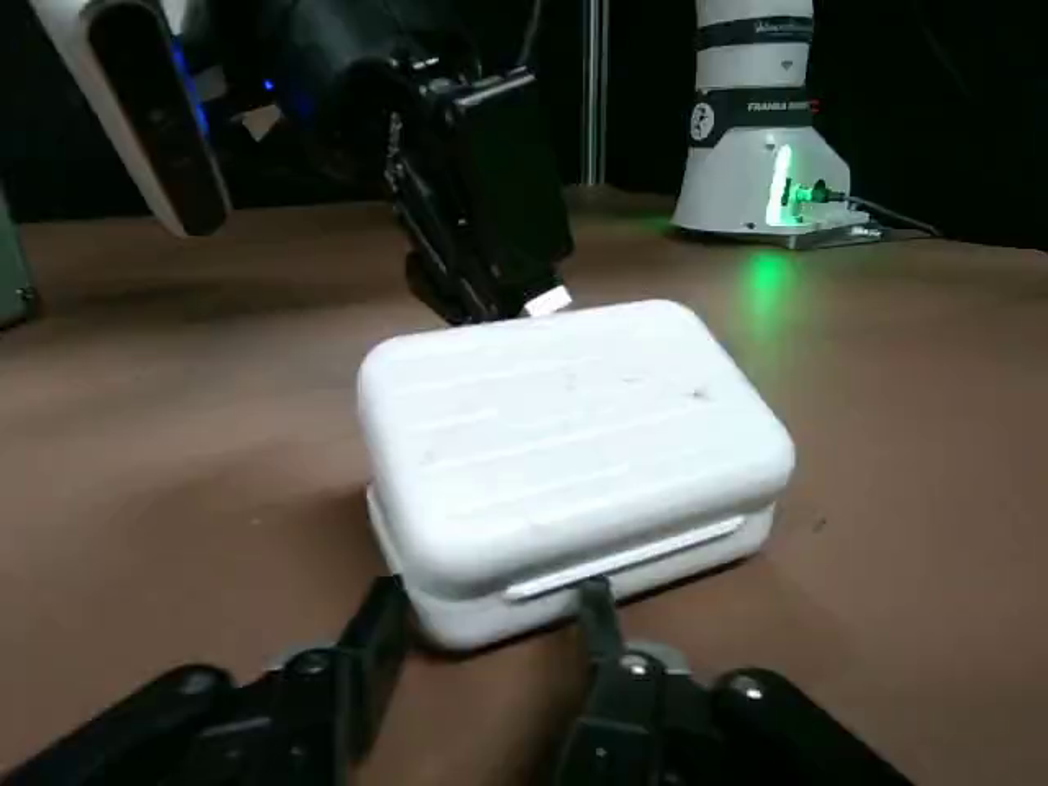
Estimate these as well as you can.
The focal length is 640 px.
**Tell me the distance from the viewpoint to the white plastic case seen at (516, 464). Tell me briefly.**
0.151 m or so.

